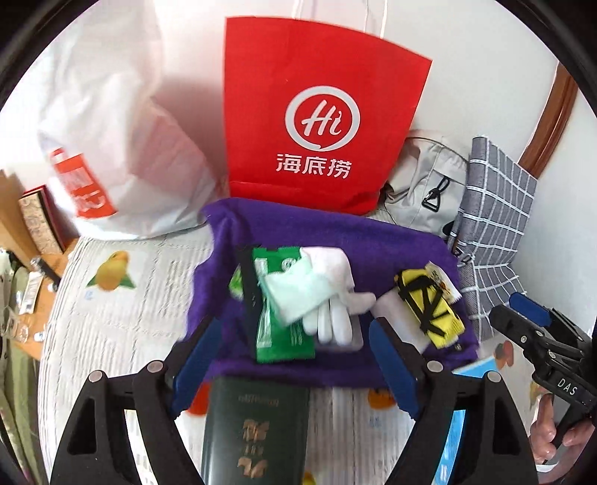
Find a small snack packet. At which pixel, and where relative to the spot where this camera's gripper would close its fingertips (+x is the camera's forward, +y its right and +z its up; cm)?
(444,284), offset (11.5, 19.0, 0.4)

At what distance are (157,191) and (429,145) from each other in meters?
0.367

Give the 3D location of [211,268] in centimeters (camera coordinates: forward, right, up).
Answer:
(23.3, -8.9, -1.0)

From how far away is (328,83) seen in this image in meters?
0.186

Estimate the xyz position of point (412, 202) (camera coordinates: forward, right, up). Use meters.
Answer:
(0.333, 0.193, 0.094)

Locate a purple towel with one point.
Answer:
(335,243)

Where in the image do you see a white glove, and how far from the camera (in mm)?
(328, 294), 202 mm

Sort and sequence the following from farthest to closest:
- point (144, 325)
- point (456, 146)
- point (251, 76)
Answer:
point (456, 146) > point (144, 325) > point (251, 76)

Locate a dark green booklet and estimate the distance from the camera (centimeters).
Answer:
[258,429], 13.3 centimeters

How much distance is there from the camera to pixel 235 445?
122mm

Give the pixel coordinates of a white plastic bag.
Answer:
(111, 142)

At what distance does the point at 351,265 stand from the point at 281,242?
0.098 meters

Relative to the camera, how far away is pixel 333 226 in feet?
1.019

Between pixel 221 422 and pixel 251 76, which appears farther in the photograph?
pixel 251 76

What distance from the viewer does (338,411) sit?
0.651 ft

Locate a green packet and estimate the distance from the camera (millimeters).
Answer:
[280,328], 210 millimeters

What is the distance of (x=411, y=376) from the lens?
65mm

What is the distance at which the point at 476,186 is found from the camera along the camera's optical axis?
0.242 meters

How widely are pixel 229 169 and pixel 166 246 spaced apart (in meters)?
0.134

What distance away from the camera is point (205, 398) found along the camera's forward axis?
0.187 meters

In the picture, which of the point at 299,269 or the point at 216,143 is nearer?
the point at 299,269

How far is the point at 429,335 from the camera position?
0.696ft

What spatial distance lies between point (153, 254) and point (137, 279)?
1.61 inches
